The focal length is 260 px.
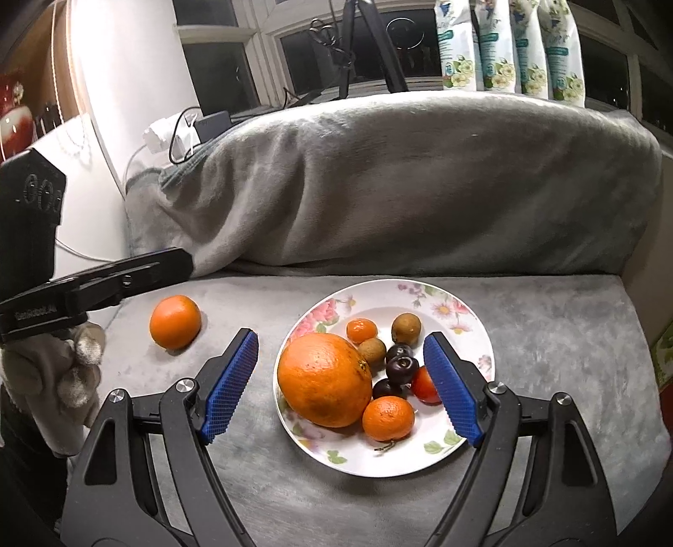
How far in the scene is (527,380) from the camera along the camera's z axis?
0.162 meters

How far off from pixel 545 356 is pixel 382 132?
25.3cm

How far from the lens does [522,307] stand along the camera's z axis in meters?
0.217

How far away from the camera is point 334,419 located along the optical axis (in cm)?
15.0

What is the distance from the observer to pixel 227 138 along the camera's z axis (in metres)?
0.256

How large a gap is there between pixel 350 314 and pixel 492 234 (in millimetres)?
170

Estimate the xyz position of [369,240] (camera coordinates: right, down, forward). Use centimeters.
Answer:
(3.2, -2.7, 27.5)

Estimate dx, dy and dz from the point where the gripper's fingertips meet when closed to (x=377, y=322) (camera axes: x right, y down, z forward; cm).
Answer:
(3.5, 1.8, 11.3)

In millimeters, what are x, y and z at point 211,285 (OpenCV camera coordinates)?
(-195, 31, 362)

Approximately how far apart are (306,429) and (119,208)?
1.767 feet

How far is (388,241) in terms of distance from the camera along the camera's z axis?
0.273m

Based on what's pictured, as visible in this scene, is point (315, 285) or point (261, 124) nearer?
point (261, 124)

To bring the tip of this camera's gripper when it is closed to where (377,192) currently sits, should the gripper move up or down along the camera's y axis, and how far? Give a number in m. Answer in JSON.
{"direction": "up", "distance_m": 0.106}

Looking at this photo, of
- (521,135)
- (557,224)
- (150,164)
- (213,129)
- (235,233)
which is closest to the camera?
(521,135)

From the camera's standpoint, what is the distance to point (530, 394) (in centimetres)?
15.2

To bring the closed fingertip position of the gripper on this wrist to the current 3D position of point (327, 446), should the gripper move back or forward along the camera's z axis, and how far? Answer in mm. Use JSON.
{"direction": "forward", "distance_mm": 22}

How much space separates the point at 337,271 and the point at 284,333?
0.341 ft

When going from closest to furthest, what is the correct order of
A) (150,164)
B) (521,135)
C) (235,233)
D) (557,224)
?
(521,135) < (557,224) < (235,233) < (150,164)

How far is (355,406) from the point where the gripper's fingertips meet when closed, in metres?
0.064

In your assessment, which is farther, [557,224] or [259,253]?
[259,253]

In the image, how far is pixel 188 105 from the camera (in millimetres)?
498

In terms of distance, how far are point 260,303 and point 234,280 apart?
76 mm

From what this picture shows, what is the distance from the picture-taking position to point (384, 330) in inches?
9.35

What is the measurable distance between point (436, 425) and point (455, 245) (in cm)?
18.4

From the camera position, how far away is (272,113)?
245mm

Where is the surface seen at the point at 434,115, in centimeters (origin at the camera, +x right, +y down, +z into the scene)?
(8.1, -12.7, 18.2)

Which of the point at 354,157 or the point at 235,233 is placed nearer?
the point at 354,157
